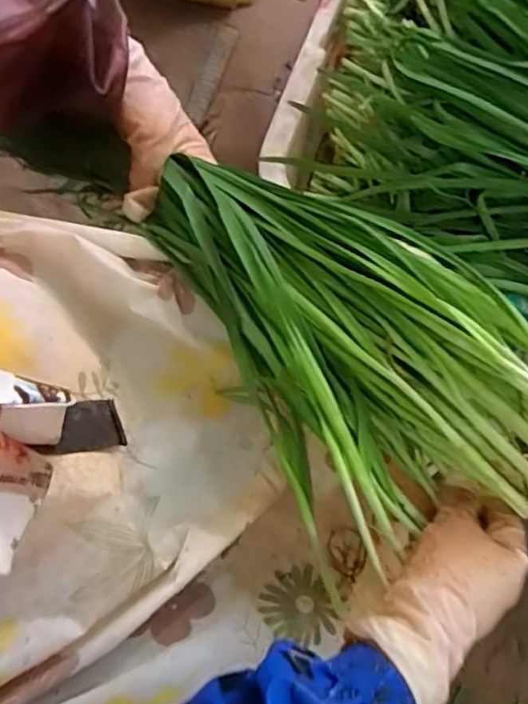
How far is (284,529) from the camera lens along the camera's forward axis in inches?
17.80

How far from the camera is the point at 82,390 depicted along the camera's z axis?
0.39 meters

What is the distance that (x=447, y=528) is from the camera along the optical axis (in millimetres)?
345

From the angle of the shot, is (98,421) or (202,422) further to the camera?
(202,422)

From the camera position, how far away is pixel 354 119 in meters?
0.58

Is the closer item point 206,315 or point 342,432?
point 342,432

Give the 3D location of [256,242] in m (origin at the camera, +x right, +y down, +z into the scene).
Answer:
(-0.004, -0.068, 0.402)

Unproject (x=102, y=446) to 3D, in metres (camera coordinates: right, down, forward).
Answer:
(-0.098, 0.058, 0.384)

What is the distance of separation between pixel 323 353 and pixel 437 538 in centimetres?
12.8

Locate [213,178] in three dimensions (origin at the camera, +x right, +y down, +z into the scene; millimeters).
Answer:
(-33, -113, 428)

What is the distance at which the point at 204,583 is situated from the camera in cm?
43.4

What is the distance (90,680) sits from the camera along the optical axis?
0.38 meters

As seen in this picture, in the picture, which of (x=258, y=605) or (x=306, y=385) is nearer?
(x=306, y=385)

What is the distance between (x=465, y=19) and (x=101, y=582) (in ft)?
1.69

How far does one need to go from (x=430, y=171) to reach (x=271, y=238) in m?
0.21

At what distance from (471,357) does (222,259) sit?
16.7 cm

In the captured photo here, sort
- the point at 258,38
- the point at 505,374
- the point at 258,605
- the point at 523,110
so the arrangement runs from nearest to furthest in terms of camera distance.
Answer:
the point at 505,374, the point at 258,605, the point at 523,110, the point at 258,38

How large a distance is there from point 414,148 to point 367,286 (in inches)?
8.93

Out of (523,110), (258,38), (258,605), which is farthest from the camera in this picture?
(258,38)

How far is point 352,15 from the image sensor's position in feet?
2.00

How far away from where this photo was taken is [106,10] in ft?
1.38

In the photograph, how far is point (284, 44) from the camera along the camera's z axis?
1.07 meters
